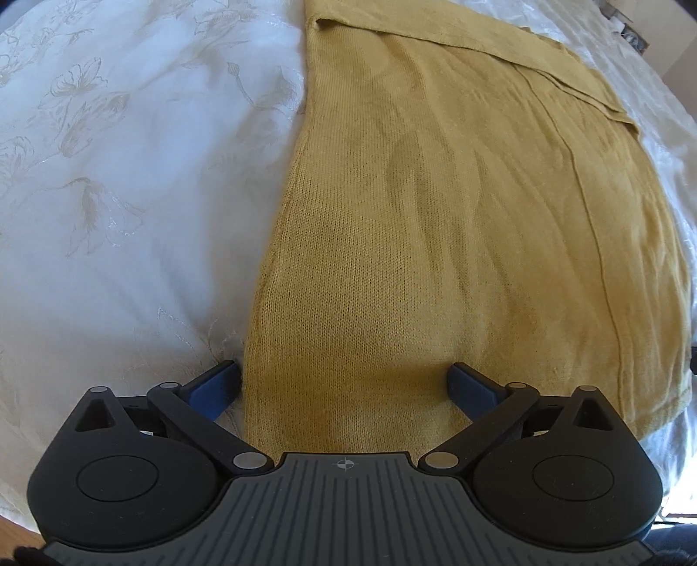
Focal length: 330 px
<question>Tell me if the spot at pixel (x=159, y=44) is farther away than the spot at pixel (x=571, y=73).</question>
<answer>nope</answer>
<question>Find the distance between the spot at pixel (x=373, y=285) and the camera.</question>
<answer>Looks like 5.0 in.</answer>
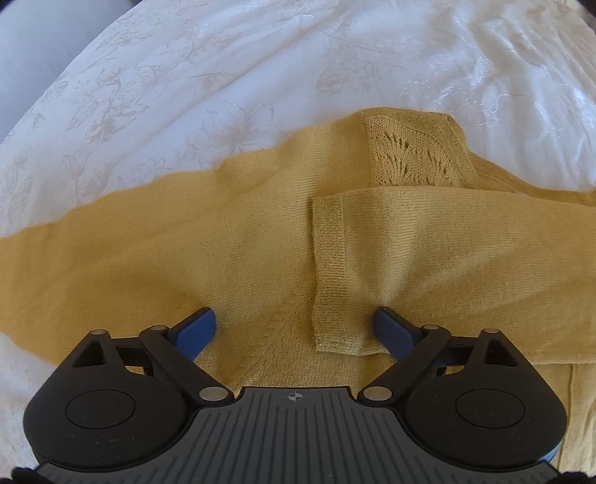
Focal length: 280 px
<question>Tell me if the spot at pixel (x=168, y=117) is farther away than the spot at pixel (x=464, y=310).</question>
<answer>yep</answer>
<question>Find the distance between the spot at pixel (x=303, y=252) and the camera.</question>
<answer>Looks like 5.3 in.</answer>
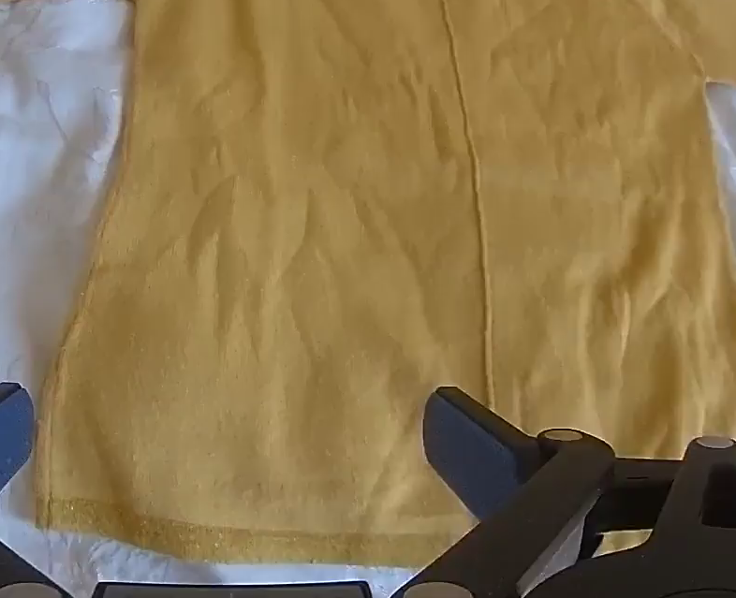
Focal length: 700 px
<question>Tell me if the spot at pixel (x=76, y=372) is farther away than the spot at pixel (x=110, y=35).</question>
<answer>nope</answer>
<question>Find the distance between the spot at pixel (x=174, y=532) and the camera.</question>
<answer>Looks like 11.2 in.</answer>
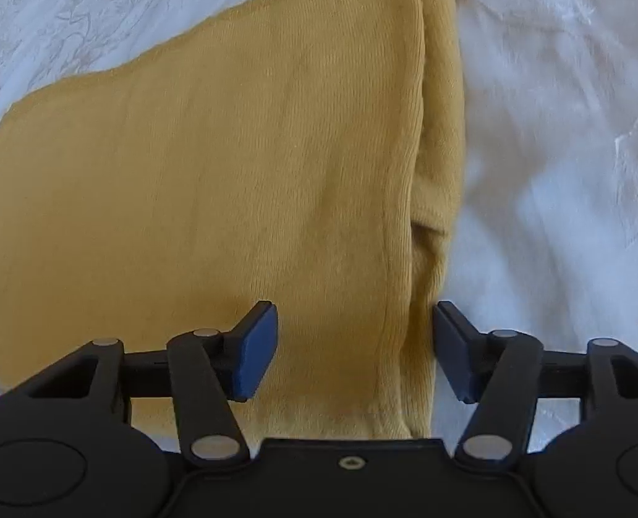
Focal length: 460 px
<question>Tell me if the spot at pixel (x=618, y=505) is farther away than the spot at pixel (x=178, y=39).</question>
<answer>nope</answer>
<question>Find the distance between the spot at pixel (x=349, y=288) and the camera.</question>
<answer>Looks like 6.5 in.</answer>
